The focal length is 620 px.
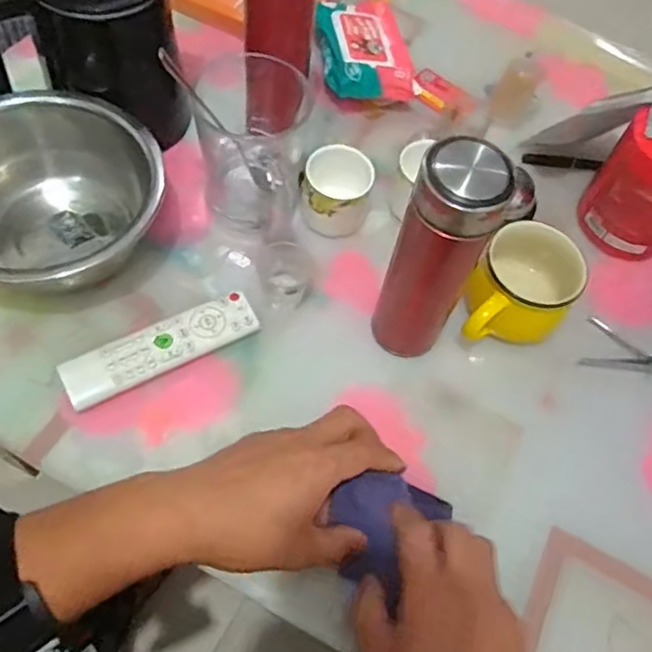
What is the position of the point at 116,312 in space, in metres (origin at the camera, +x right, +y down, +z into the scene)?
(-0.187, -0.014, 0.577)

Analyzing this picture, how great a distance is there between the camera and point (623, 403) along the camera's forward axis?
563mm

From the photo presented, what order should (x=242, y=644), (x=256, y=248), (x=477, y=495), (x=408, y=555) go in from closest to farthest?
(x=408, y=555) < (x=477, y=495) < (x=256, y=248) < (x=242, y=644)

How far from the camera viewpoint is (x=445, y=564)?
412 mm

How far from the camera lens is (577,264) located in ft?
1.737

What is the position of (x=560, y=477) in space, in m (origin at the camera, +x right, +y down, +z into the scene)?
(0.204, 0.130, 0.536)

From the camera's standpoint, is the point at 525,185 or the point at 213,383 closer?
the point at 213,383

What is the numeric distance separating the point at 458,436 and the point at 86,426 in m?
0.314

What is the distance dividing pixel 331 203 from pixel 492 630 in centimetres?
37.0

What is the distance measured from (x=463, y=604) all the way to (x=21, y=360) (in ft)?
1.314

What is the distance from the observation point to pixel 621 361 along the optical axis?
57.5 cm

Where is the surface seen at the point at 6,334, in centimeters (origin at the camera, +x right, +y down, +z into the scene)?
(-26.9, 0.5, 54.9)

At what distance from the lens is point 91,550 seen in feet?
1.193

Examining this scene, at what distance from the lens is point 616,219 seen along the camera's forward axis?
588 millimetres

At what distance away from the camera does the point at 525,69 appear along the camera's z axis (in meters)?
0.663

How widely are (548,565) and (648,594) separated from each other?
83 mm

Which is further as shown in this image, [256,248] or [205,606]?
[205,606]

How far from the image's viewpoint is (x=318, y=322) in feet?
1.900

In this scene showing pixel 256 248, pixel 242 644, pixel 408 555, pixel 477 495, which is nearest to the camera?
pixel 408 555

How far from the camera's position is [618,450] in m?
0.546

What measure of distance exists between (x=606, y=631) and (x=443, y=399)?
0.719ft

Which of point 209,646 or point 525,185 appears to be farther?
point 209,646

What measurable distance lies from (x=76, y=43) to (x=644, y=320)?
60.4 cm
